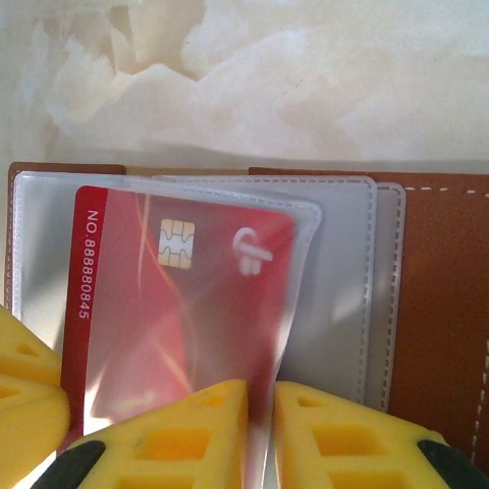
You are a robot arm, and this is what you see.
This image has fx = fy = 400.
If this photo were rotated a quarter turn clockwise, would the sleeve at pixel (335, 295) end up above or below the red card at pixel (161, 295)?
A. below B. above
A.
From the camera's view, which side of the sleeve at pixel (335, 295) should you push, right or left, to slide it away from the red card at pixel (161, 295)?
A. right B. left
B.
